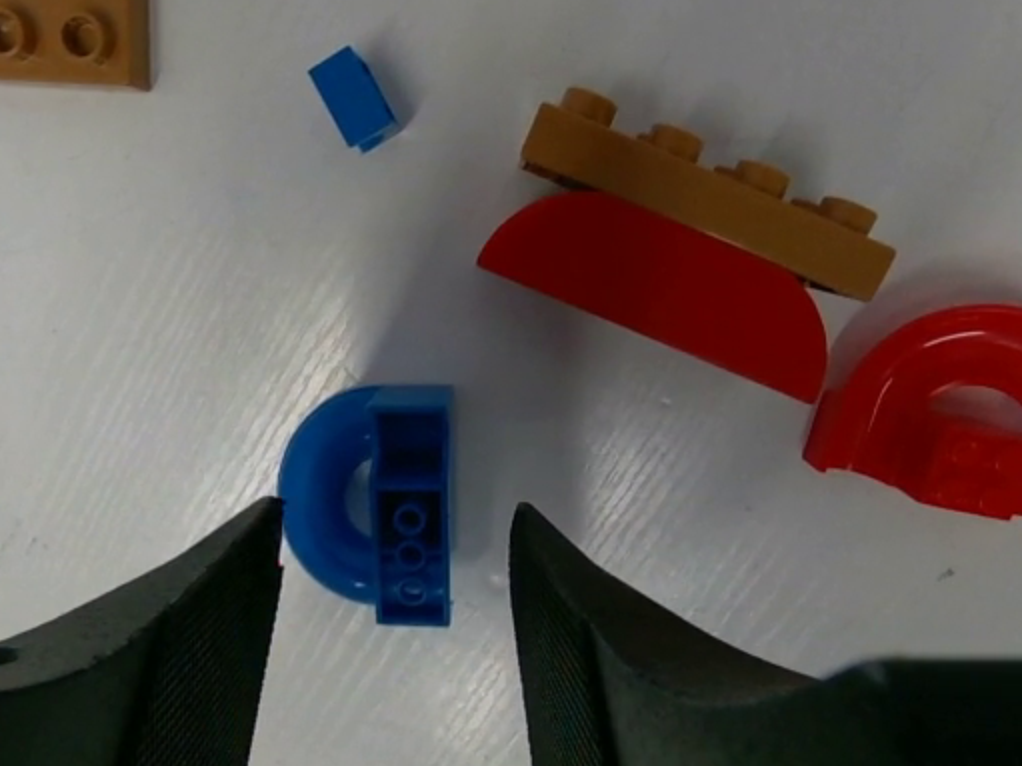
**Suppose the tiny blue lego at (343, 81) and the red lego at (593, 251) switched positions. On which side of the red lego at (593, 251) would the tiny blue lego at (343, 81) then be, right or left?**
Right

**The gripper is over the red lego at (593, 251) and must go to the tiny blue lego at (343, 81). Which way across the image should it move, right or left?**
Left

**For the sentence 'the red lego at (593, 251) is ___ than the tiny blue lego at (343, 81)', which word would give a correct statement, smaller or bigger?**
Bigger

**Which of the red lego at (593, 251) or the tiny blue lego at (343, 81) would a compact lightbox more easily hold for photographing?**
The tiny blue lego

